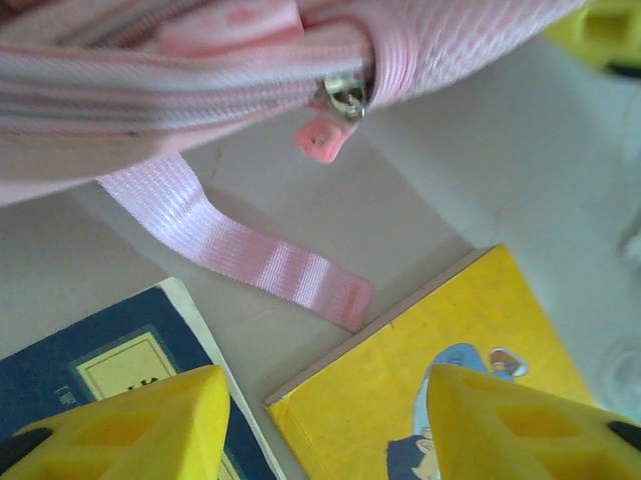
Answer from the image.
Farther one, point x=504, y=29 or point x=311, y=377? The farther one is point x=311, y=377.
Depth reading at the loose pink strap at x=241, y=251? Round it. That's 0.19 m.
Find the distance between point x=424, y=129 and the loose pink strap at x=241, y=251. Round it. Roughly 0.13 m in a straight line.
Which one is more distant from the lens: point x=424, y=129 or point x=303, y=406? Farther: point x=424, y=129
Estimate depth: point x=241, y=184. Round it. That's 0.20 m.
